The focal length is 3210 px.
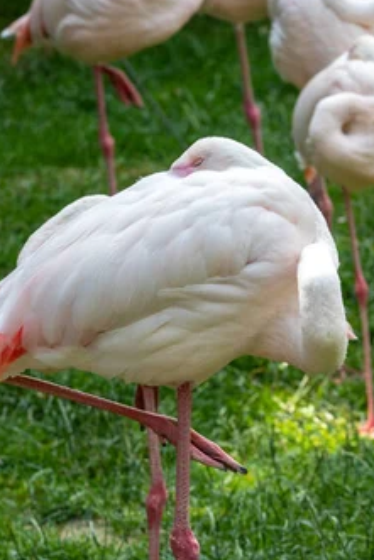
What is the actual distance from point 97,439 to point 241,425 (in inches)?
24.6

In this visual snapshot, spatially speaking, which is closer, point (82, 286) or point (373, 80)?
point (82, 286)

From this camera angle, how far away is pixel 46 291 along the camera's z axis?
7035 millimetres

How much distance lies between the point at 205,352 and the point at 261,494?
2.86m

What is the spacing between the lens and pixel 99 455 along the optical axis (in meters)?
10.8

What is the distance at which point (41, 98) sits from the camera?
18.4 meters

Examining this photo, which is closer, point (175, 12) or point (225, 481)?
point (225, 481)

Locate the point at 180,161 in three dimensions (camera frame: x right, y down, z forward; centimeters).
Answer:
(-2, -28, 758)

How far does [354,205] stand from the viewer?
15.6 metres

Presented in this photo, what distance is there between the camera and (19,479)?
1065 cm

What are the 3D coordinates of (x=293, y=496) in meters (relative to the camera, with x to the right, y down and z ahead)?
(0.33, 0.67, 9.89)

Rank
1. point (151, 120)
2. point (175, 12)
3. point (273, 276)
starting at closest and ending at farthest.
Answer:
point (273, 276)
point (175, 12)
point (151, 120)

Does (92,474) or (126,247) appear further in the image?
(92,474)

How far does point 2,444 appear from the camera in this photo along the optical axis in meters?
11.0

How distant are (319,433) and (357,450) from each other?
0.64m

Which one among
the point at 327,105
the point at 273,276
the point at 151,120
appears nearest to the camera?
the point at 273,276

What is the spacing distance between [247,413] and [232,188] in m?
4.47

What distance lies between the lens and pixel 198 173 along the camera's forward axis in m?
7.24

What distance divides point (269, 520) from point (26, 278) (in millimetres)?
2520

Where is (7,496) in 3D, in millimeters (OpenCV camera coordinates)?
(-583, 704, 10430)

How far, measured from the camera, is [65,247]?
720 cm

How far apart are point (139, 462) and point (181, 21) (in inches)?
152

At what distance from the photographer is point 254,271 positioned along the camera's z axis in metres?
6.84
